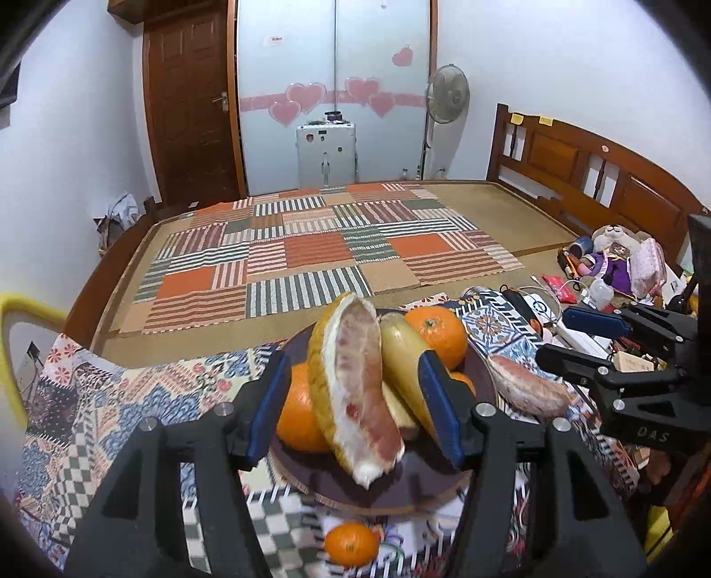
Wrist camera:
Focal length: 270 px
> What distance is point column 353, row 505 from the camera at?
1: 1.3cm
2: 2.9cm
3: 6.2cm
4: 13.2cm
4: 13.2cm
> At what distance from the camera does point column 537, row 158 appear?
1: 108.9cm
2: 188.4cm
1: 108.9cm
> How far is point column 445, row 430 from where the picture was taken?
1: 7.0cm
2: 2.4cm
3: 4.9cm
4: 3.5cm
1: 7.0cm
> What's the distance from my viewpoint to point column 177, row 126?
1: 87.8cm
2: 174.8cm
2: 174.8cm
